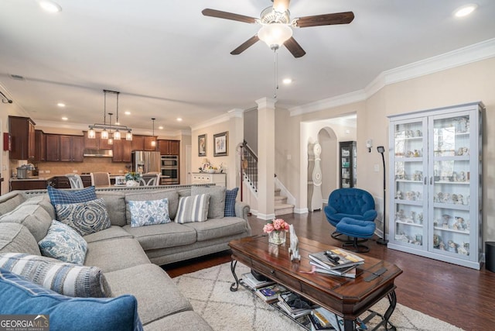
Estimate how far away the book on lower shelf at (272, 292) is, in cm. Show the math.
Opposite edges: (259, 297), (285, 288)
Physical size ≈ 24.6 cm
Size in pixels = √((285 − 259)² + (297 − 288)²) = 28 px
Focal length ≈ 240 px
Distance from the camera = focal length × physical size / size in pixels = 240 × 24.6 / 28 = 210.9 cm
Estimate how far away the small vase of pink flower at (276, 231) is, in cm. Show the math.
Opposite edges: (262, 229), (289, 229)
Physical size ≈ 25.6 cm
Size in pixels = 289 − 262 = 27 px
Distance from the camera = focal length × physical size / size in pixels = 240 × 25.6 / 27 = 227.6 cm
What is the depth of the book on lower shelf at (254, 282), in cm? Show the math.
Opposite edges: (240, 281), (273, 282)
Physical size ≈ 31.3 cm
Size in pixels = √((273 − 240)² + (282 − 281)²) = 33 px
Distance from the camera = focal length × physical size / size in pixels = 240 × 31.3 / 33 = 227.6 cm
